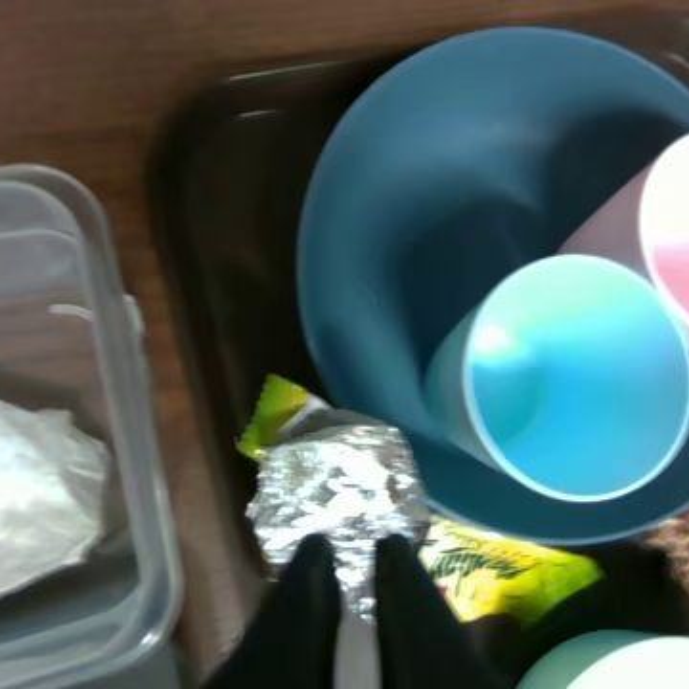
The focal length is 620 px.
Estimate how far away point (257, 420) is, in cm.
19.5
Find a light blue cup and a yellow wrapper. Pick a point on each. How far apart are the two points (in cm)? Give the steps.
Light blue cup: at (563, 366), depth ≈ 25.9 cm
Yellow wrapper: at (498, 575), depth ≈ 24.8 cm
Difference across the image ≈ 8.8 cm
Depth difference = 25.9 - 24.8 = 1.1 cm
Distance = √(difference across the image² + depth difference²) = √(8.8² + 1.1²) = 8.9 cm
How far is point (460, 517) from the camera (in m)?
0.219
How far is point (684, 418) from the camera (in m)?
0.196
